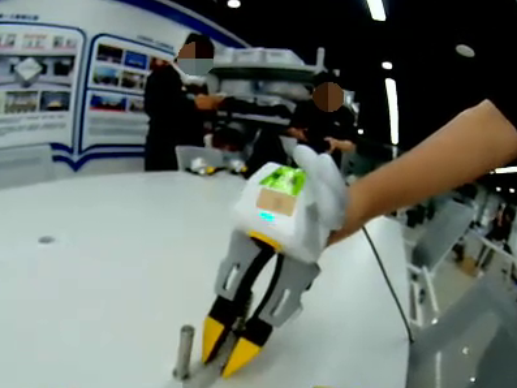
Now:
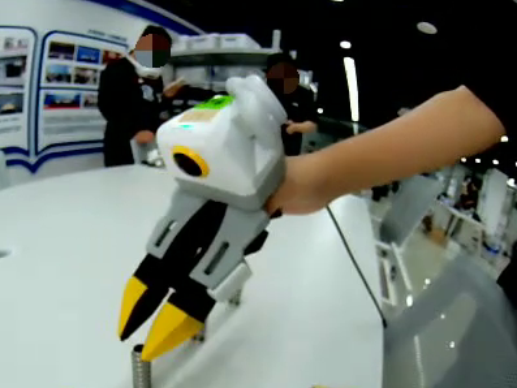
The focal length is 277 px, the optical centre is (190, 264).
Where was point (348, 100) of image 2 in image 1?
[388, 123]
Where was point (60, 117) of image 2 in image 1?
[106, 119]
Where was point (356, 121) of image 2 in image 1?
[395, 144]
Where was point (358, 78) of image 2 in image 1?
[399, 101]
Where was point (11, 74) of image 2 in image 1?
[59, 73]
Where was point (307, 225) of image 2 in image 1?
[345, 245]
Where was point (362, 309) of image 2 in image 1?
[392, 325]
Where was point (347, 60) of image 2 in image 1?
[388, 81]
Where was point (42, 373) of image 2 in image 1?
[84, 350]
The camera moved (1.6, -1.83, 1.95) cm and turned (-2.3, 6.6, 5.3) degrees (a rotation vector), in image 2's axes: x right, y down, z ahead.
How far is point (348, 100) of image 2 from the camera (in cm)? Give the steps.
Match in image 1: (388, 123)
Lens distortion: too large to triangulate
Depth ≈ 320.8 cm
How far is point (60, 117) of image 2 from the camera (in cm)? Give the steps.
Match in image 1: (106, 119)
Lens distortion: too large to triangulate
Depth ≈ 192.9 cm
